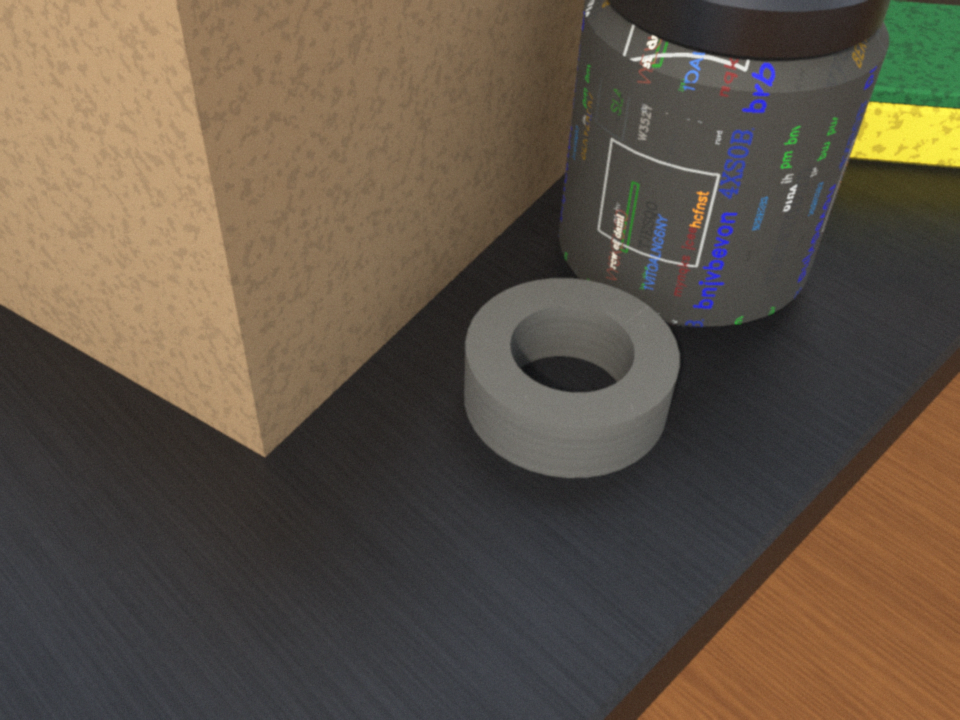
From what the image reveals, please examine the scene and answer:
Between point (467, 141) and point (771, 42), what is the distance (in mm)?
86

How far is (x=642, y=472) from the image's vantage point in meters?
0.246

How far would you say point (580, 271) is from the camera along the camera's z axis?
0.943 ft

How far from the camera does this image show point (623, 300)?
263 mm

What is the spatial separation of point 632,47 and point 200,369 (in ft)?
0.427

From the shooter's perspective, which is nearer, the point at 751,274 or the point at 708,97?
the point at 708,97

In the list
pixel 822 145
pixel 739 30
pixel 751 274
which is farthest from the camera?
pixel 751 274

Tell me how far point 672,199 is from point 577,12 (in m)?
0.081

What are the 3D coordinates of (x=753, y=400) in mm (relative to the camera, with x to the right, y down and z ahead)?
(74, 11, 265)

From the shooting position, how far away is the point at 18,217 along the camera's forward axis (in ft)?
0.795

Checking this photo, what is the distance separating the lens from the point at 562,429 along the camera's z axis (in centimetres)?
23.1

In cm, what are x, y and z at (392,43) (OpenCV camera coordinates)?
(-2.0, -7.1, 21.9)

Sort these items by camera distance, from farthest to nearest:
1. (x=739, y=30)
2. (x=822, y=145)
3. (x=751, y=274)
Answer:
(x=751, y=274), (x=822, y=145), (x=739, y=30)

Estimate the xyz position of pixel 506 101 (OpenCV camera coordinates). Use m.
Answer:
(0.008, -0.074, 0.279)

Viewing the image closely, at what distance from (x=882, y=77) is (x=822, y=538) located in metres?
0.888

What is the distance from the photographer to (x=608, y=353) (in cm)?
26.6

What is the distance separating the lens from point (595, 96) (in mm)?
251

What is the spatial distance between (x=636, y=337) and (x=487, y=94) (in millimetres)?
79

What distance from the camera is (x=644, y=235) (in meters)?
0.261

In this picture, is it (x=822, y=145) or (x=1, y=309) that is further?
(x=1, y=309)

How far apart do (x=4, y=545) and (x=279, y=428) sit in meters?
0.068

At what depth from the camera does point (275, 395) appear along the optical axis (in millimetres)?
238
